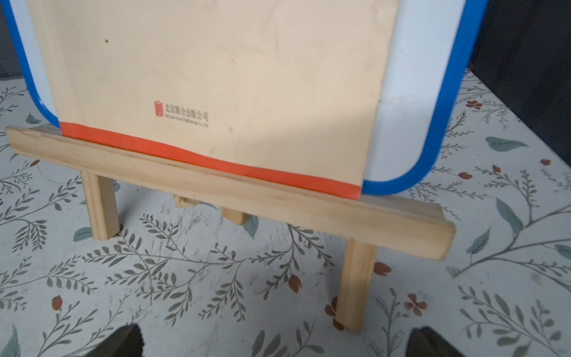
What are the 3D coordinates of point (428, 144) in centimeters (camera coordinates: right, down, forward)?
(5.7, -1.3, 11.4)

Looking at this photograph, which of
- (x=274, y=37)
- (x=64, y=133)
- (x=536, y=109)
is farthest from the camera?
(x=536, y=109)

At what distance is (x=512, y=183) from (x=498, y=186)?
0.01m

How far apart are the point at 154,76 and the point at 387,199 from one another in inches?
4.43

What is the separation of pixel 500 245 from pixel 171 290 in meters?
0.23

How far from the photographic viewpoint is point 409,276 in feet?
0.63

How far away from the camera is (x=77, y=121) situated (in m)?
0.15

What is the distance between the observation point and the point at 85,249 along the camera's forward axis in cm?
20.9

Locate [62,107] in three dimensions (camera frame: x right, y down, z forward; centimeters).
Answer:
(-12.1, -3.6, 15.0)

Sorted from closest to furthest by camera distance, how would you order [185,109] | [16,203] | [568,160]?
[185,109], [16,203], [568,160]

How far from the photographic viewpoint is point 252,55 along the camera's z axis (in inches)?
4.14

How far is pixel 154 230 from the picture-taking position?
0.22 m

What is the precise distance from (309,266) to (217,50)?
0.14 meters

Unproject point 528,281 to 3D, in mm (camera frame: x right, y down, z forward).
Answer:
(160, 63, 190)

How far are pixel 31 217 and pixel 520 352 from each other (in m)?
0.36

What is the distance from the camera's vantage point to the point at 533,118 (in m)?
0.33

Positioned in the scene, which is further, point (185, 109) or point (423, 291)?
point (423, 291)

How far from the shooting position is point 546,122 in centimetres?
31.0

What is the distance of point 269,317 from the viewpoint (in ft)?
0.58

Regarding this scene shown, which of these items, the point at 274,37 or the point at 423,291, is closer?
the point at 274,37

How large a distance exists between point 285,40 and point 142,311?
0.18 meters

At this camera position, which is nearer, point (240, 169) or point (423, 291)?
point (240, 169)

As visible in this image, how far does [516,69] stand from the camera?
34.1 cm
